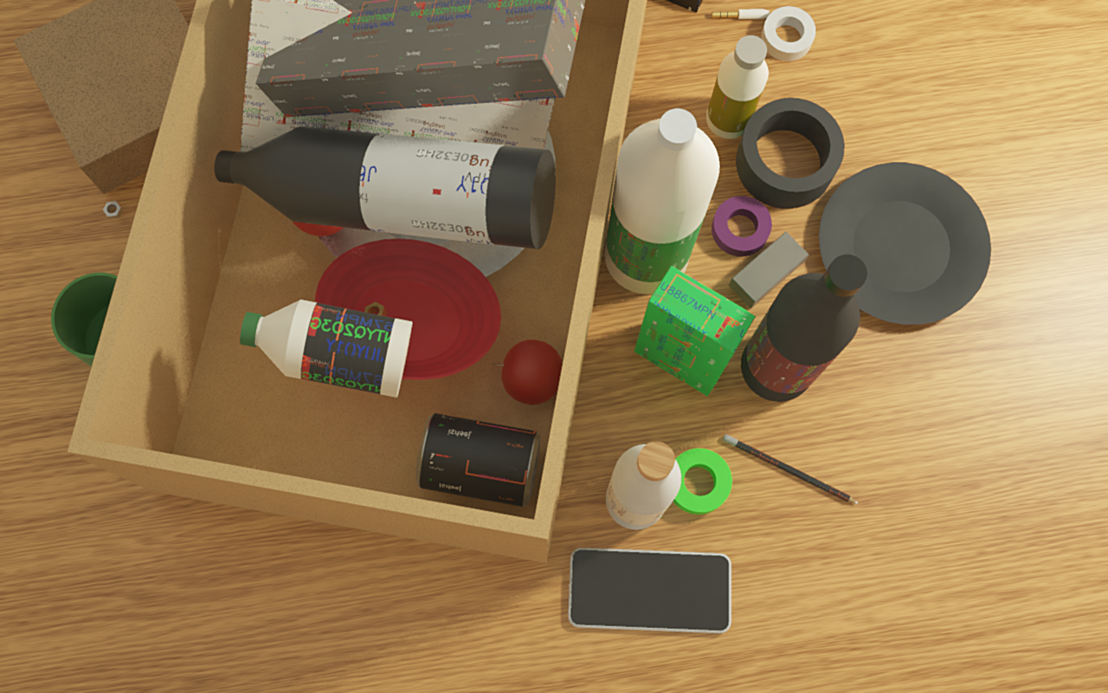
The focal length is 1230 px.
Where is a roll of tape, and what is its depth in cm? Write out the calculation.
Position in the image: (749, 211)
Edges: (732, 255), (751, 197)
Size in the image = √((751 − 732)² + (255 − 197)²) = 61 px
True size ≈ 6.6 cm
Distance = focal length × true size / size in the image = 1230 × 6.6 / 61 = 133.1 cm
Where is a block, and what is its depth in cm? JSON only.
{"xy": [768, 269], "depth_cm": 125.8}
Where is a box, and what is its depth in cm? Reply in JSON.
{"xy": [108, 80], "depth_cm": 125.7}
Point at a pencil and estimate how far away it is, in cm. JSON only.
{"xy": [788, 469], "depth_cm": 122.3}
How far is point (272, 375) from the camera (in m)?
1.247
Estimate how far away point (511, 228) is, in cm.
105.7
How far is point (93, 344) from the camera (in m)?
1.253
